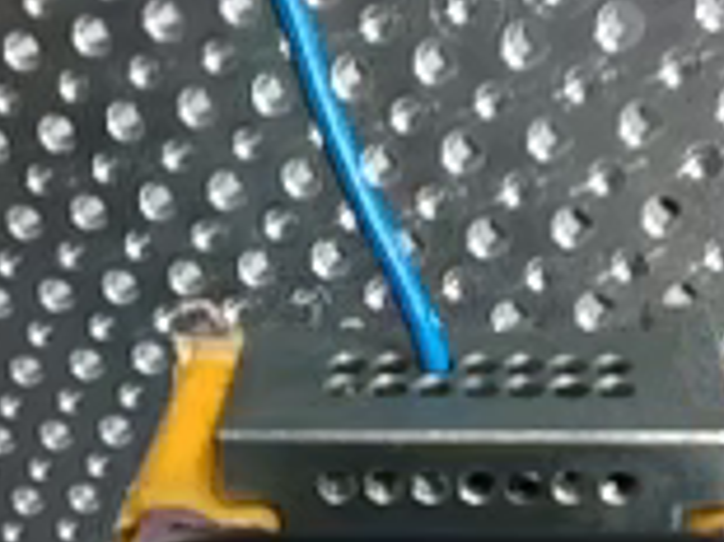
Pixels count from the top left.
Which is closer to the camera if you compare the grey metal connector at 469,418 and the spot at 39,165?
grey metal connector at 469,418
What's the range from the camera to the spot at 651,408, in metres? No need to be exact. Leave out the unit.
0.12
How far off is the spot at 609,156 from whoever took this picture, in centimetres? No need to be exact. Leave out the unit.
28
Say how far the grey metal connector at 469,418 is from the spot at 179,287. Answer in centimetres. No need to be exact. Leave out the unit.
23
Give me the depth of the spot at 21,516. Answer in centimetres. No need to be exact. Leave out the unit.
40
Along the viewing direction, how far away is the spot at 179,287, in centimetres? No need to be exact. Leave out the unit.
34
